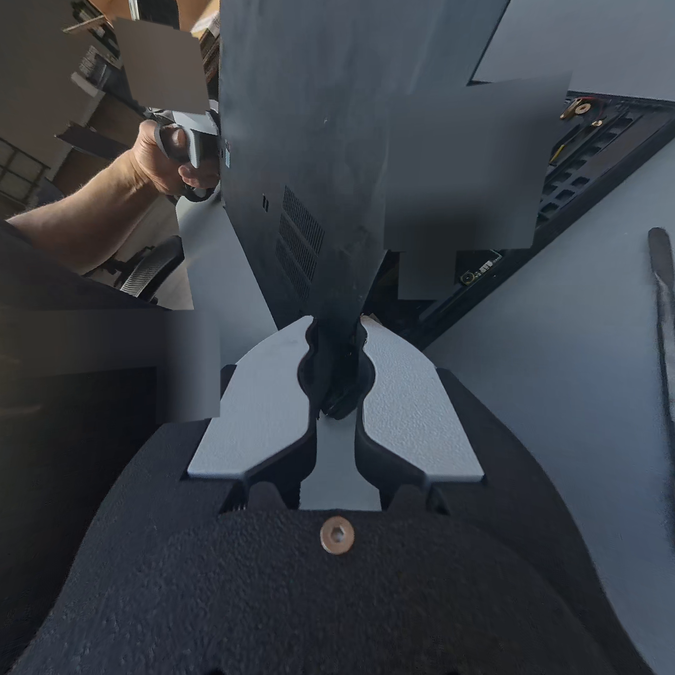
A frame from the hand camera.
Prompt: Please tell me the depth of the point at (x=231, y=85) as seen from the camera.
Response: 22.9 centimeters

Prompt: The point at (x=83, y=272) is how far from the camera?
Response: 40.5 centimeters

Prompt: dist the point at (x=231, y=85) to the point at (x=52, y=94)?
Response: 612.3 centimeters

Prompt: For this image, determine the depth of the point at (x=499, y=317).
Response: 13.8 centimeters

